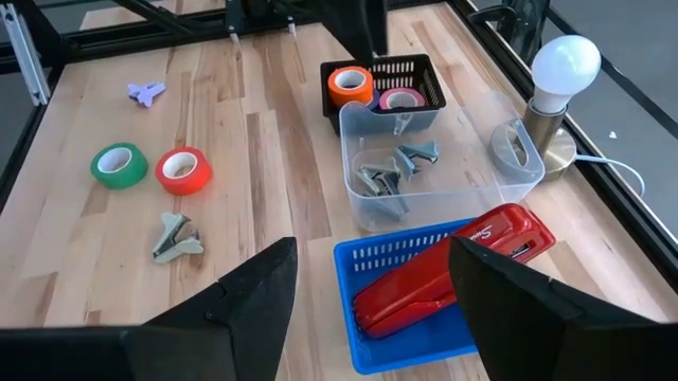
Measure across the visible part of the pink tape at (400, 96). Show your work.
Real size ≈ 6.1 cm
Opposite edges: (379, 100), (422, 95)
Size in pixels = √((422 - 379)² + (100 - 95)²) = 43 px
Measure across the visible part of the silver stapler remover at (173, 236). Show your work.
Real size ≈ 5.0 cm
Opposite edges: (167, 213), (178, 255)
Size in pixels = √((178 - 167)² + (255 - 213)²) = 43 px
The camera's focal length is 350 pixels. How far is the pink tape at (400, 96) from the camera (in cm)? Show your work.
Distance = focal length × real size / size in pixels = 350 × 6.1 / 43 = 49.7 cm
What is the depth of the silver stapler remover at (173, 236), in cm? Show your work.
Distance = focal length × real size / size in pixels = 350 × 5.0 / 43 = 40.7 cm
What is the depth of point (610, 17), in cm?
206.9
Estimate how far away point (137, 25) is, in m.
0.641
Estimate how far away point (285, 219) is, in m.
0.410
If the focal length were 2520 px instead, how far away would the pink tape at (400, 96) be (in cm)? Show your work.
Distance = focal length × real size / size in pixels = 2520 × 6.1 / 43 = 357.5 cm
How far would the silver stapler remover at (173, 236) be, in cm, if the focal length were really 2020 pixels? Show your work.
Distance = focal length × real size / size in pixels = 2020 × 5.0 / 43 = 234.9 cm
